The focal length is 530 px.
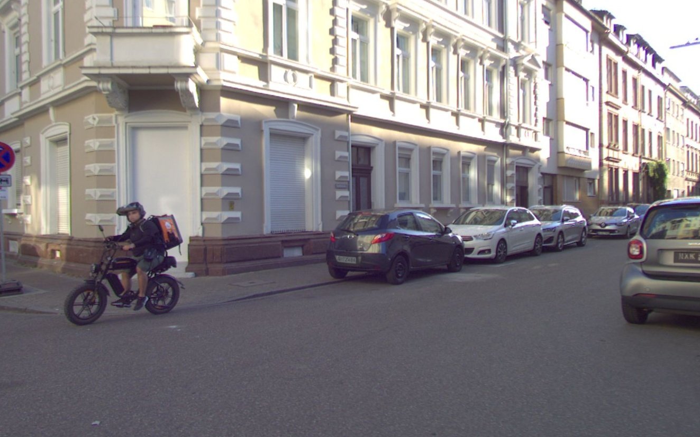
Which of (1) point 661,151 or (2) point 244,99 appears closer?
(2) point 244,99

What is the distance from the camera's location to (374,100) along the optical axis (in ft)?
52.7

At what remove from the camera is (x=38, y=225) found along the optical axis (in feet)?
45.3

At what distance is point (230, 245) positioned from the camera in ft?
38.1

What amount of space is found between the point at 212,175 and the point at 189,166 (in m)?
0.55

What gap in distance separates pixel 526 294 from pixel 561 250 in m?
9.19

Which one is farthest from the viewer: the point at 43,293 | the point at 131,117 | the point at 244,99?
the point at 244,99

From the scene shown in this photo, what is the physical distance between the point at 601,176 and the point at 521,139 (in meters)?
12.9

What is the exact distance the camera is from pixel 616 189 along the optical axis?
119 ft

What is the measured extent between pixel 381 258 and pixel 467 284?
179 centimetres

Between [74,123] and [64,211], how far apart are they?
2483 millimetres

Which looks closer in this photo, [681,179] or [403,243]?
[403,243]

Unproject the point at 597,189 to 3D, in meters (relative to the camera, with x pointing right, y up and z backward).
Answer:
(15.12, 1.76, -33.24)

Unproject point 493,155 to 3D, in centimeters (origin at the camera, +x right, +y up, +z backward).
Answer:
(600, 256, -2241)

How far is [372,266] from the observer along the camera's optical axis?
1012 centimetres

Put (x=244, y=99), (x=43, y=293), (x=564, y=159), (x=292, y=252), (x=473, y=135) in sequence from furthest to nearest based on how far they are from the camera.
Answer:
(x=564, y=159) → (x=473, y=135) → (x=292, y=252) → (x=244, y=99) → (x=43, y=293)

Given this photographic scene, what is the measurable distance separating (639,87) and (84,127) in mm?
41664

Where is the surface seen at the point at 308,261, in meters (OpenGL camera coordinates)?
(-1.08, -1.07, -13.40)

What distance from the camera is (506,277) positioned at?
11668 millimetres

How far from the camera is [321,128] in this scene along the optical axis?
14030mm

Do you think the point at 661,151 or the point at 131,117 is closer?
the point at 131,117

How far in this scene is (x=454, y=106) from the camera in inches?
785

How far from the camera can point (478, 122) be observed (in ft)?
69.7
